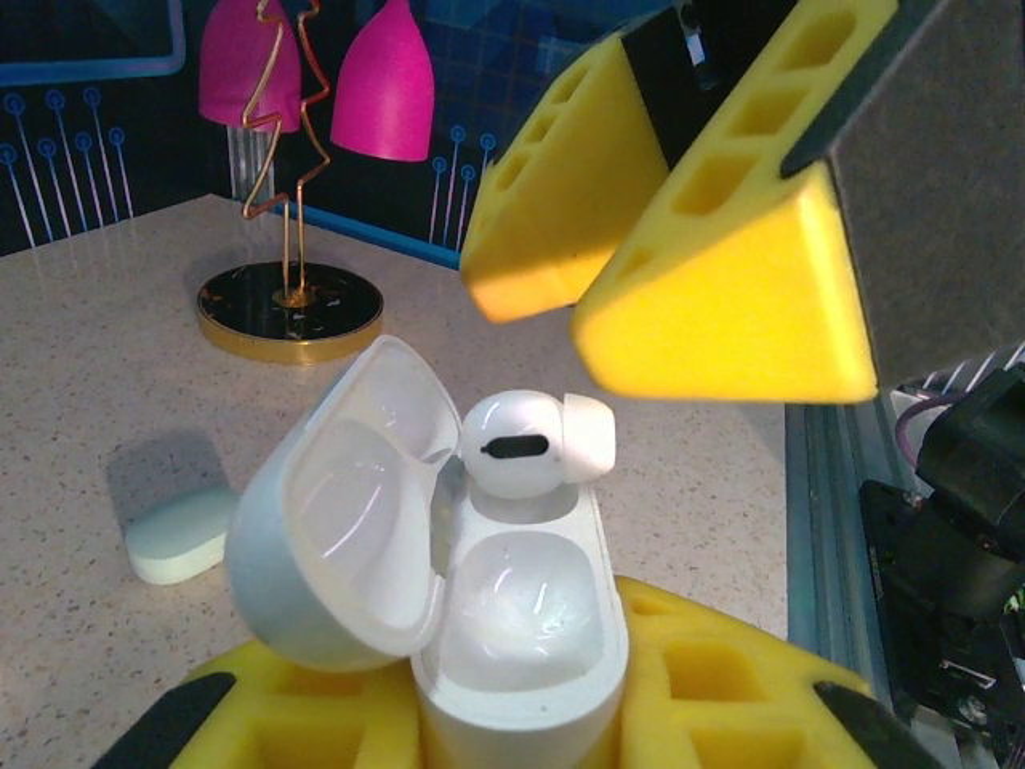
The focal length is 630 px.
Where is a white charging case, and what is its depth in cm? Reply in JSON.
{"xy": [514, 641], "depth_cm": 6.4}
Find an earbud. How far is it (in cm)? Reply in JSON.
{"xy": [529, 444], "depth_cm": 8.0}
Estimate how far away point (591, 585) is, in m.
0.069
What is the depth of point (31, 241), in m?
0.582
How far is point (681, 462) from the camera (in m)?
0.472
